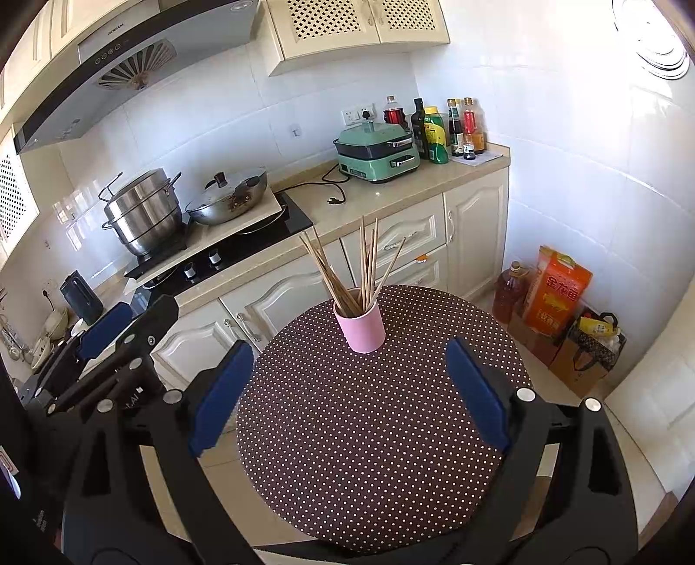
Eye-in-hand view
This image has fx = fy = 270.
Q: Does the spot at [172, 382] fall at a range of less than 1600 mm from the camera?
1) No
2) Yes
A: 2
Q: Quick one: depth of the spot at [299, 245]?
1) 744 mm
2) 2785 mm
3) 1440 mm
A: 1
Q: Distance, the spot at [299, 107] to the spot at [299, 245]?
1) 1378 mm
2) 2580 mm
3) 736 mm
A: 3
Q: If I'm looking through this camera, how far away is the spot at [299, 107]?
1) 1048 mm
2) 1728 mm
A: 1
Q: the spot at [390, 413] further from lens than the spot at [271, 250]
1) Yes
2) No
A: 2
